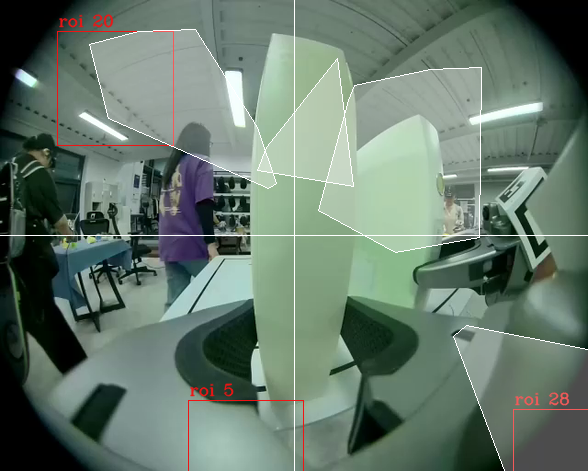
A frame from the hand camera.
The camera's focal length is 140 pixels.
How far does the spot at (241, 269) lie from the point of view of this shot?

1.5 feet

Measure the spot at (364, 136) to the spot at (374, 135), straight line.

0.8 feet

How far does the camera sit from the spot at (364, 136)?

8.5 feet

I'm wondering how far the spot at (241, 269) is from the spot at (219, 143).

12.9 feet

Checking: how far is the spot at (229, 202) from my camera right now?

9.3 feet

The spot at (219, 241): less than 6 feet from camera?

nope

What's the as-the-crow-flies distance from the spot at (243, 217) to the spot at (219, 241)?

2.4 feet

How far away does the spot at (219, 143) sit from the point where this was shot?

9.7 feet

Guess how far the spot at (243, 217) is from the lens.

9.6 feet

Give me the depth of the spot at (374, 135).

8.1 feet

